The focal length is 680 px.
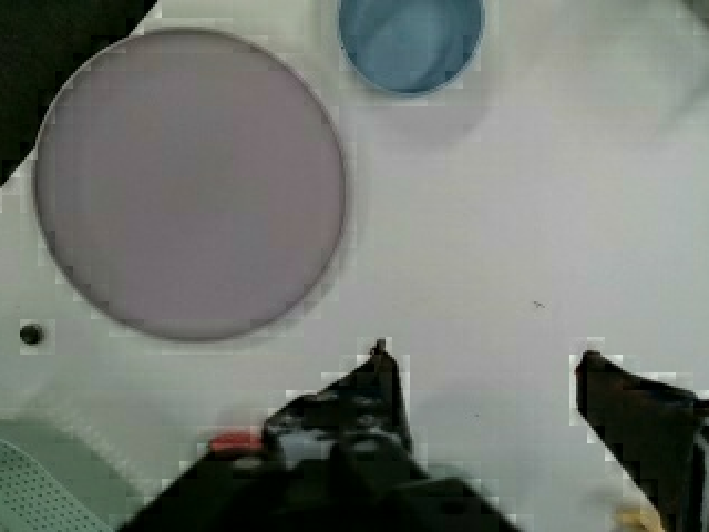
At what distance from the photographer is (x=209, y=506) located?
9.3 cm

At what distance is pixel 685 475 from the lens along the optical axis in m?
0.13

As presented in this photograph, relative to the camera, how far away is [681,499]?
13.0 cm

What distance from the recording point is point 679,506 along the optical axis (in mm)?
132

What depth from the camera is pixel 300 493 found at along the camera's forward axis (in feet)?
0.35

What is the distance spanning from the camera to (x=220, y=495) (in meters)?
0.10

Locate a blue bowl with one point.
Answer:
(410, 41)

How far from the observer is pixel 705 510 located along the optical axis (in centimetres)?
12.2

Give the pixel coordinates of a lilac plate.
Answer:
(187, 185)
